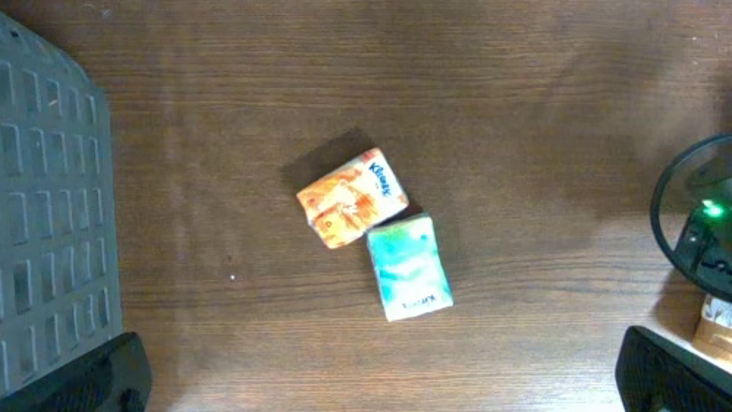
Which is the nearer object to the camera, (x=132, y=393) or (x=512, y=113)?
(x=132, y=393)

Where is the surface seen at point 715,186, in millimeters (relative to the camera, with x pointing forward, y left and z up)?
(222, -169, 9)

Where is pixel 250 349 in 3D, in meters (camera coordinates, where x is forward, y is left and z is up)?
(0.407, 0.096, -0.120)

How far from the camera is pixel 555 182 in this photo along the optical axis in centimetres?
39.5

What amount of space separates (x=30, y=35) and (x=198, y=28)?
0.121 metres

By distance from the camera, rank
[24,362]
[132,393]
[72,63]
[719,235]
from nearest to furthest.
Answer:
1. [132,393]
2. [719,235]
3. [24,362]
4. [72,63]

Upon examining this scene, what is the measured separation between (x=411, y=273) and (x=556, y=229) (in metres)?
0.134

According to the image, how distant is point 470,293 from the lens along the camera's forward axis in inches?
15.82

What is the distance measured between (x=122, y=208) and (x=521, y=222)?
332 millimetres

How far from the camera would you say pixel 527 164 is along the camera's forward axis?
395 mm

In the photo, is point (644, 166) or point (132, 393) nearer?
point (132, 393)

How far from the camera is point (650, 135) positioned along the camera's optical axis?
15.44 inches

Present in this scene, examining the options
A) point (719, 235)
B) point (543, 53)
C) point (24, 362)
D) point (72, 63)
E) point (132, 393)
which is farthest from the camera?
point (543, 53)

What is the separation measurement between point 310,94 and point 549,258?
0.244 m

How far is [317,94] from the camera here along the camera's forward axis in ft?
1.291

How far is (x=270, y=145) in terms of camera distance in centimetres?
39.6

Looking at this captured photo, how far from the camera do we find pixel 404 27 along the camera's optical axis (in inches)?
15.33

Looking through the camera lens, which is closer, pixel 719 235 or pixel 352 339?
pixel 719 235

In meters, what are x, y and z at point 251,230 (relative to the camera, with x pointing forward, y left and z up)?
(0.401, 0.094, -0.020)

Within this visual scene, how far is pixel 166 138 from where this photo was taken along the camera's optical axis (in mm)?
397

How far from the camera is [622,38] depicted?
388mm

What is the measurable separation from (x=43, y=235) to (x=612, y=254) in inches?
16.50

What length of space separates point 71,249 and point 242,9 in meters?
0.223
